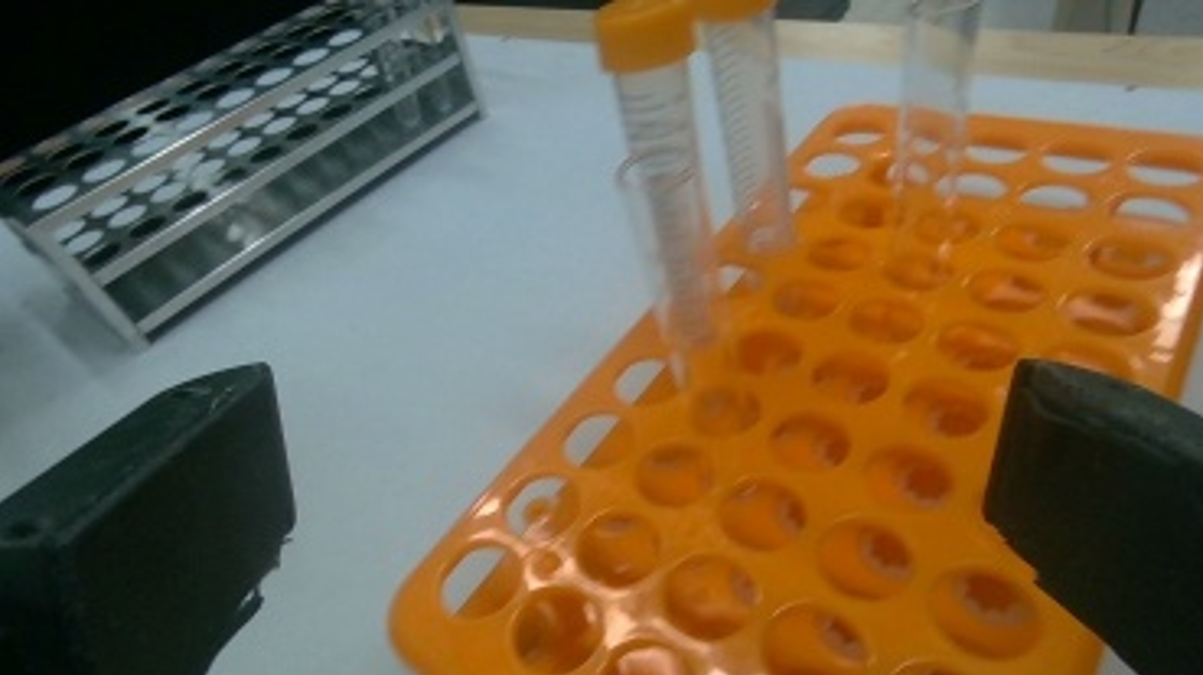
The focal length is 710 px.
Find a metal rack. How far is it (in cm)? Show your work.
Position in the image: (158, 197)
Opposite edges: (52, 263), (463, 56)
Span in pixels = √((463 - 52)² + (263 - 56)²) = 460 px
Physical span ≈ 23.8 cm
Depth = focal length · physical span / span in pixels = 710 · 23.8 / 460 = 36.7 cm
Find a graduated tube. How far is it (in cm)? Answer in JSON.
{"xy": [761, 223], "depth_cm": 20.5}
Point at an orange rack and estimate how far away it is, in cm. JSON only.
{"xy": [722, 598], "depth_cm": 14.4}
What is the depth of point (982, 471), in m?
0.148
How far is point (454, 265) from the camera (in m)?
0.335
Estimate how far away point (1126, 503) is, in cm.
6.8
